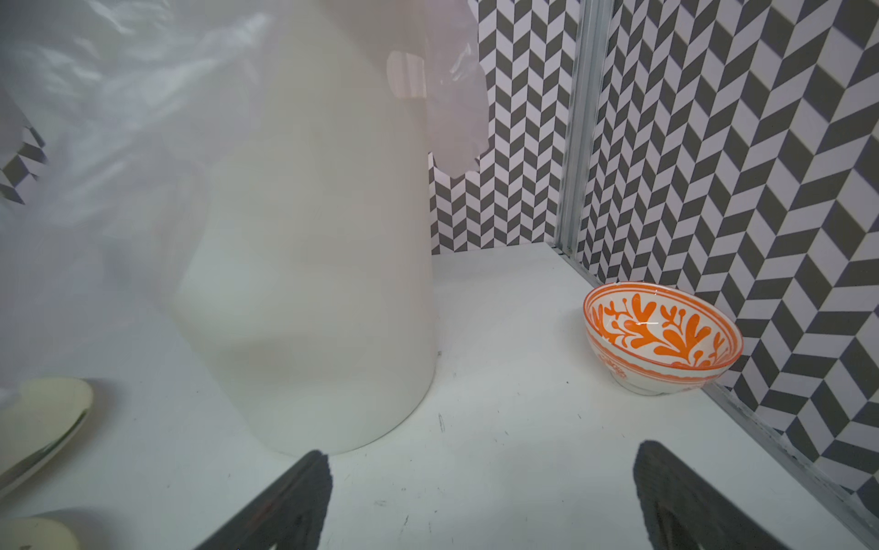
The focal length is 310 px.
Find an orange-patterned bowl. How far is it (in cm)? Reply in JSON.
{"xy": [663, 337], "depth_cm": 29.4}
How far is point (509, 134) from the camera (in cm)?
47.9
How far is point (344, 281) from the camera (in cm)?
15.9
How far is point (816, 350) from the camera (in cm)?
23.0
